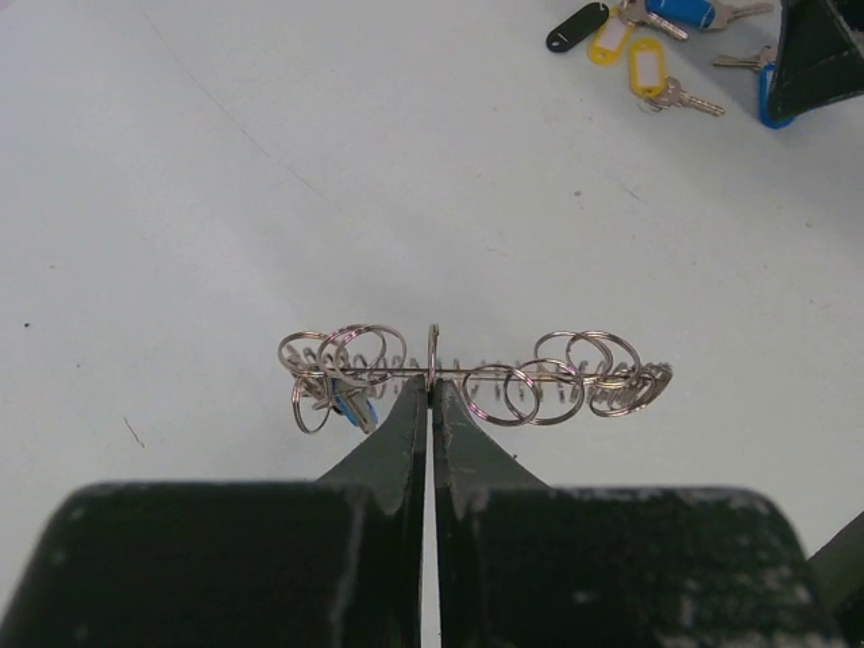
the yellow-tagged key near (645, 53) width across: 0.025m
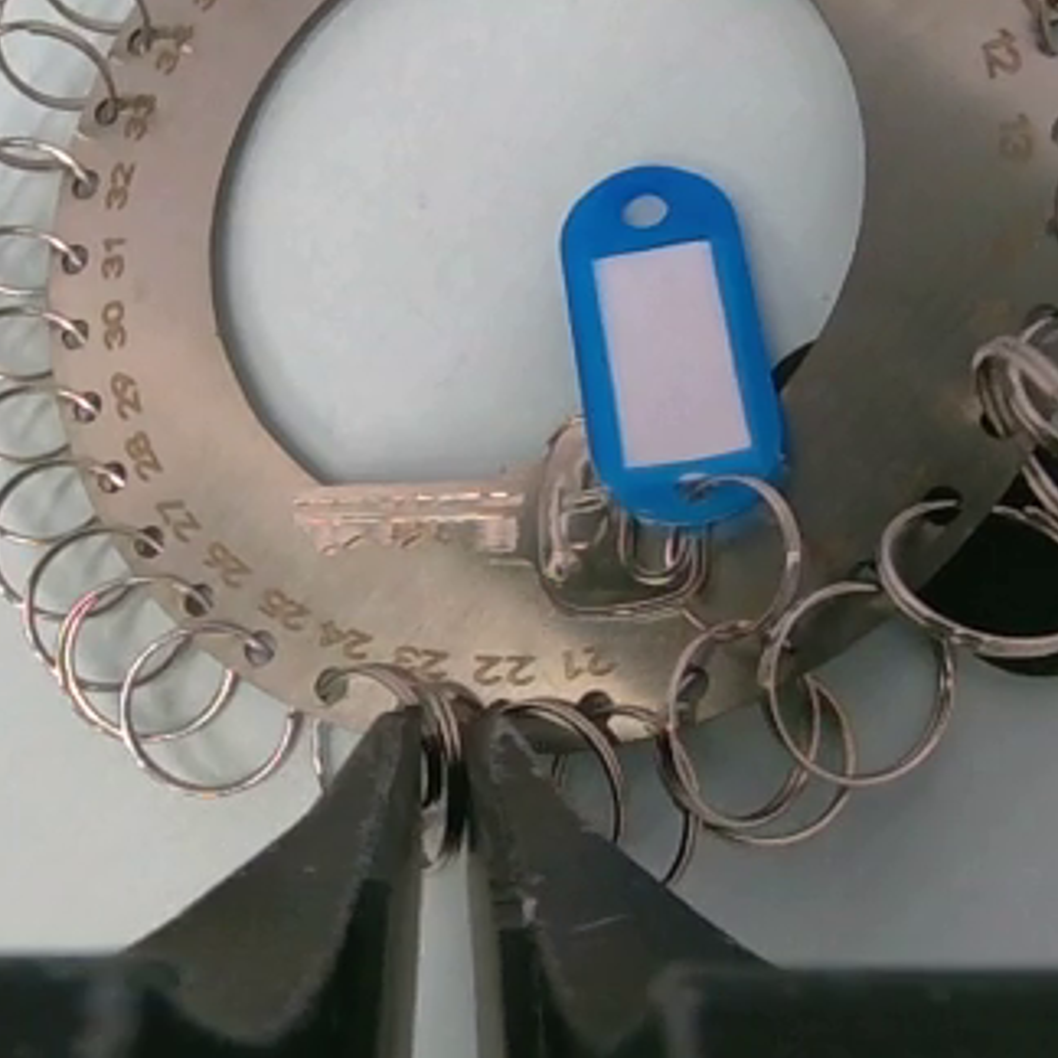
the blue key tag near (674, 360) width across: 0.022m
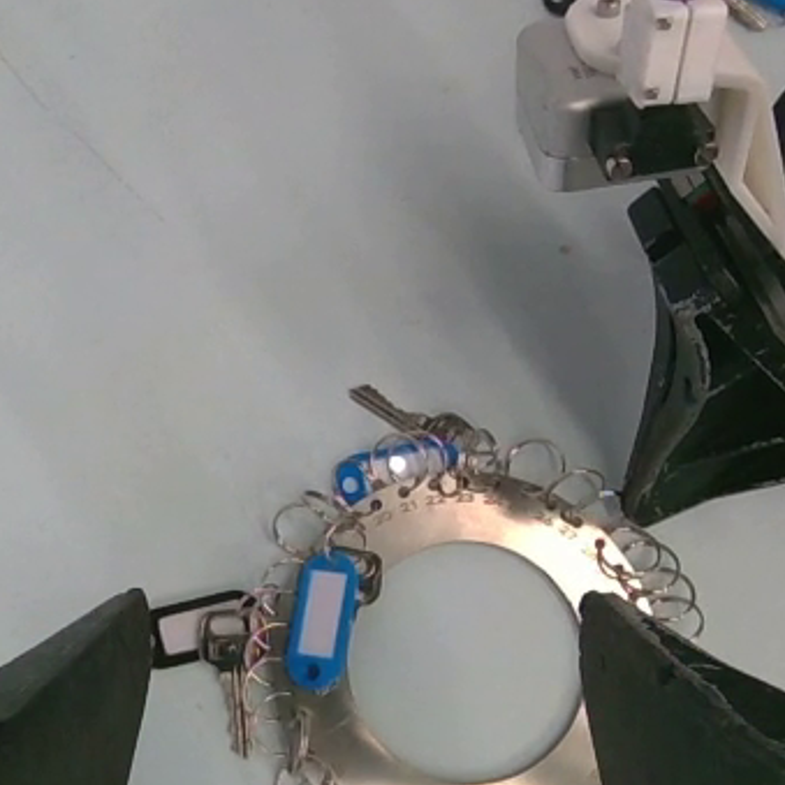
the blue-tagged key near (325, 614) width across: 0.021m
